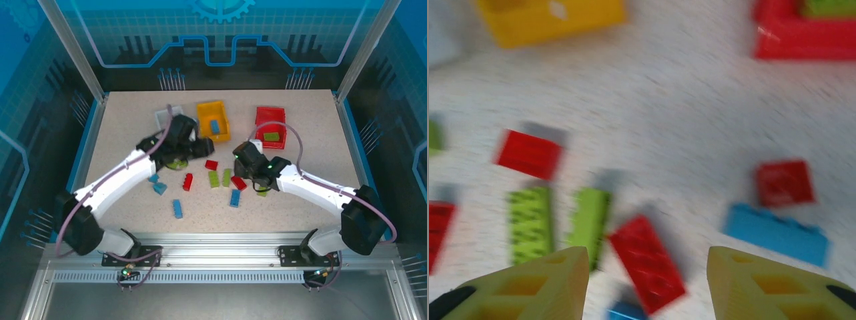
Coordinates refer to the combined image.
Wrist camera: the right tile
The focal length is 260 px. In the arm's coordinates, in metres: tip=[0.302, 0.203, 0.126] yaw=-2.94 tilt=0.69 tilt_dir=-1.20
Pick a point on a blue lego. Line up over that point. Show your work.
Blue lego: at (776, 233)
Spot straight below the gripper: (668, 238)
Error right in the image ≈ 0.073 m
Error up in the image ≈ 0.006 m
Image right, in the arm's axes = (cos(yaw), sin(yaw)) = (cos(-2.94), sin(-2.94)) = (-0.980, -0.200)
Image up, in the arm's axes = (-sin(yaw), cos(yaw)) = (0.200, -0.980)
Move = error right × image right + error up × image up = 0.073 × (-0.980, -0.200) + 0.006 × (0.200, -0.980) = (-0.070, -0.020) m
New position = tip + move = (0.302, 0.203) + (-0.070, -0.020) = (0.232, 0.183) m
Distance to move = √((-0.070)² + (-0.020)²) = 0.073 m
Already lined up (within 0.02 m)? 0.073 ≥ 0.02, so no
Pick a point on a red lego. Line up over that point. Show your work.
Red lego: at (785, 181)
Spot straight below the gripper: (668, 238)
Error right in the image ≈ 0.085 m
Error up in the image ≈ 0.040 m
Image right, in the arm's axes = (cos(yaw), sin(yaw)) = (cos(-2.94), sin(-2.94)) = (-0.980, -0.200)
Image up, in the arm's axes = (-sin(yaw), cos(yaw)) = (0.200, -0.980)
Move = error right × image right + error up × image up = 0.085 × (-0.980, -0.200) + 0.040 × (0.200, -0.980) = (-0.075, -0.056) m
New position = tip + move = (0.302, 0.203) + (-0.075, -0.056) = (0.227, 0.147) m
Distance to move = √((-0.075)² + (-0.056)²) = 0.094 m
Already lined up (within 0.02 m)? 0.094 ≥ 0.02, so no
